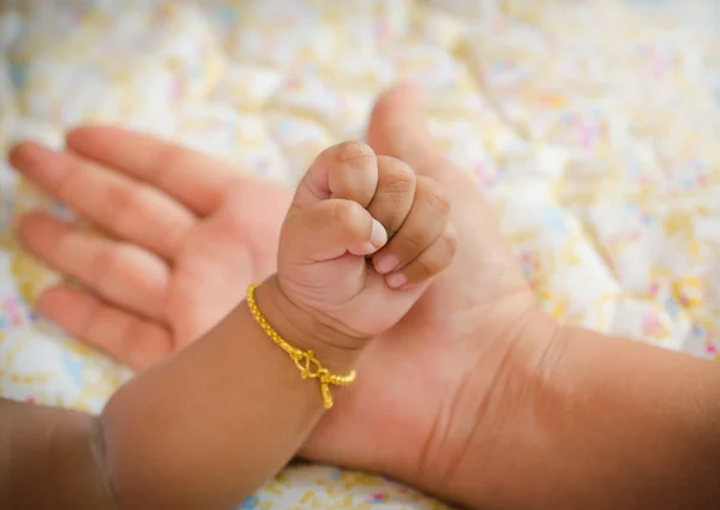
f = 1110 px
Q1. Estimate the distance from the camera to the gold bracelet seen at [300, 355].
A) 0.29 metres
B) 0.57 metres
C) 0.41 metres
A1. A) 0.29 metres

Q2. How far is the spot at pixel [693, 291] from me, looking through this camera?
A) 0.54 metres
B) 0.34 metres
A2. B) 0.34 metres

Q3. How far apart are the gold bracelet seen at [300, 355] and the spot at pixel [423, 149] in real space, point to point?
A) 0.05 metres
B) 0.09 metres
A3. B) 0.09 metres

